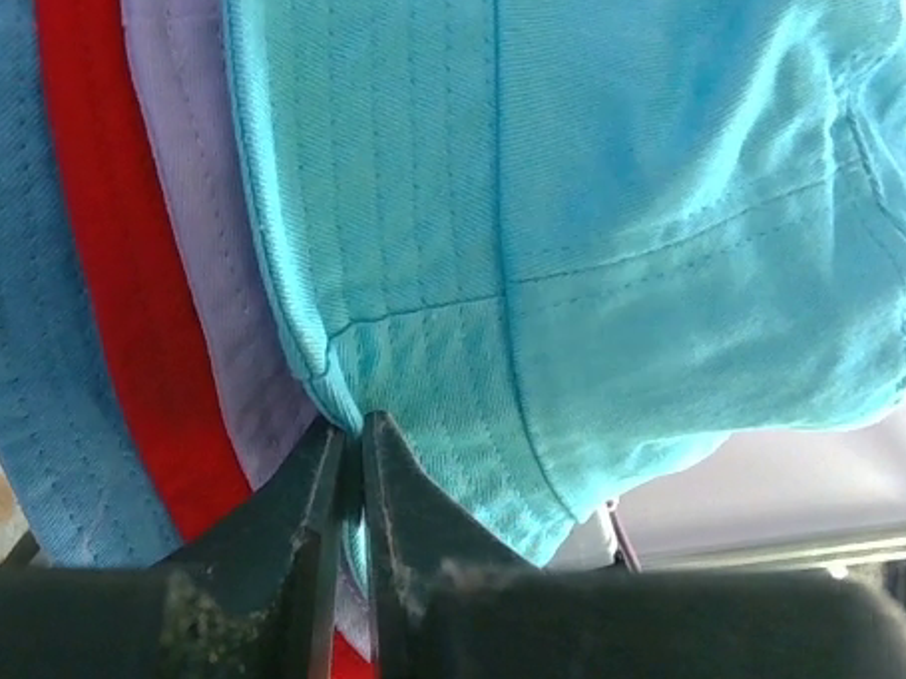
(1) So is the blue hat located at <582, 102> left of the fingers, or right of them?
Solution: Right.
(2) Along the tool's pointing axis, how far past the tip is the blue hat located at <582, 102>?
Solution: Roughly 3.4 cm.
